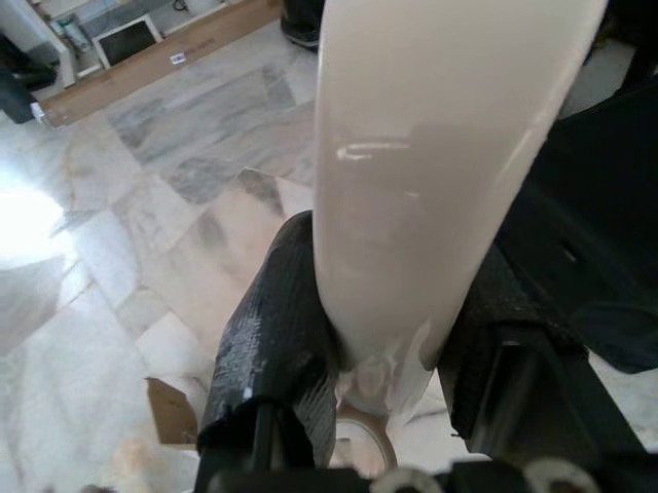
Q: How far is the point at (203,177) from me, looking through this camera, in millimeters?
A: 1171mm
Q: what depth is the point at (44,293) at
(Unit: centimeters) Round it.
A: 107cm
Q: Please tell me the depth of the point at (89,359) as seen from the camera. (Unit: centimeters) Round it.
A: 93cm
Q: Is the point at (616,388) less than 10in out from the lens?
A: no
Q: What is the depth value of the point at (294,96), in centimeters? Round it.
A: 127cm
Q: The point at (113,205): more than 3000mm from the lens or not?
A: no
